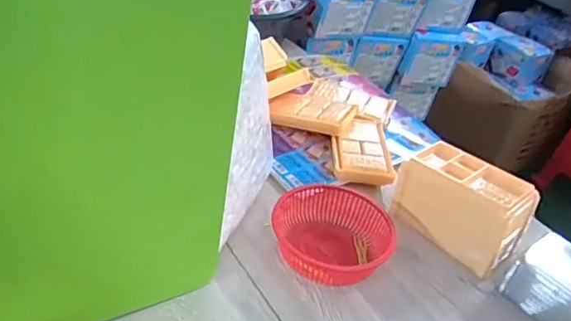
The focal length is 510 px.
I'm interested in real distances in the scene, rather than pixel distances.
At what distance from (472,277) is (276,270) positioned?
23.0 cm

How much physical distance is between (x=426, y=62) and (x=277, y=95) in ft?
2.197

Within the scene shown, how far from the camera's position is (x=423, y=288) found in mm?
579

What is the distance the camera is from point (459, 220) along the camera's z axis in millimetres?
603

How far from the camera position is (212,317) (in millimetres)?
501

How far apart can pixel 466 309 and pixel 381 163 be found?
0.754 feet

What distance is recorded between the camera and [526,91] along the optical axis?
2.501 m

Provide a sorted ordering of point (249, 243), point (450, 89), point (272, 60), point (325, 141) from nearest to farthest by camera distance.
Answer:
point (249, 243)
point (325, 141)
point (272, 60)
point (450, 89)

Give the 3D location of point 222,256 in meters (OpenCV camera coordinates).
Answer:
(-0.070, 0.107, 0.568)

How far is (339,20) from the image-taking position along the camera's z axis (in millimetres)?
1115

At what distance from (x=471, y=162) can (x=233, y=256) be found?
1.066ft

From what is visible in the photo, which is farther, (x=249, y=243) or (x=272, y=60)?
(x=272, y=60)

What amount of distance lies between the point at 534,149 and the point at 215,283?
2.267m

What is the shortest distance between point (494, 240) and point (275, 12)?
0.568 meters

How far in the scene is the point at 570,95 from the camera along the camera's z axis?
2.225 meters

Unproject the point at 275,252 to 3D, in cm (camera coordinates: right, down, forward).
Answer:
(-1.1, 10.4, 58.1)

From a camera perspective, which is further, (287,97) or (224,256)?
(287,97)

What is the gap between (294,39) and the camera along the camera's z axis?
114.6 centimetres

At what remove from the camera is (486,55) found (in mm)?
2343

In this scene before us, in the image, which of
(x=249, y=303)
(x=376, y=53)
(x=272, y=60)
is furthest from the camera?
(x=376, y=53)

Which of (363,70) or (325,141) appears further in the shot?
(363,70)

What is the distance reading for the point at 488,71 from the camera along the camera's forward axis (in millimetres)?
2466

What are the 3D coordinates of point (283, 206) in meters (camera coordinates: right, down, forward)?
(-0.003, 0.055, 0.620)
